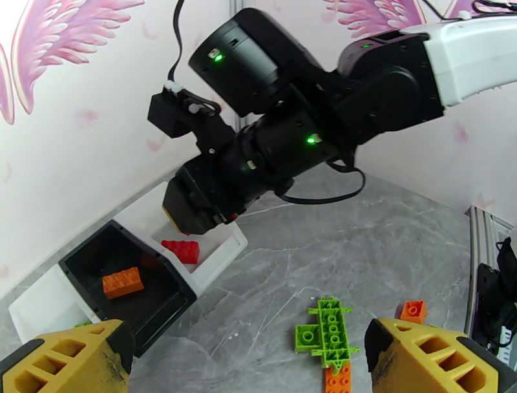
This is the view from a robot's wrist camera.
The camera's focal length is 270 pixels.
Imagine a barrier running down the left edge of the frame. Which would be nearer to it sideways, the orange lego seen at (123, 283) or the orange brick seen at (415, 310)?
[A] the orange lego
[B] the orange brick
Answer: A
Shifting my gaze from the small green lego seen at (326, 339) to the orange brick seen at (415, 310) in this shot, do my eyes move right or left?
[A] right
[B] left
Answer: A
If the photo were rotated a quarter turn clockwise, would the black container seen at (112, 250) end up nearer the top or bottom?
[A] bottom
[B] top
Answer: B
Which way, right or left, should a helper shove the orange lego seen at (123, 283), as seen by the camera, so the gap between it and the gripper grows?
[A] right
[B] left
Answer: B
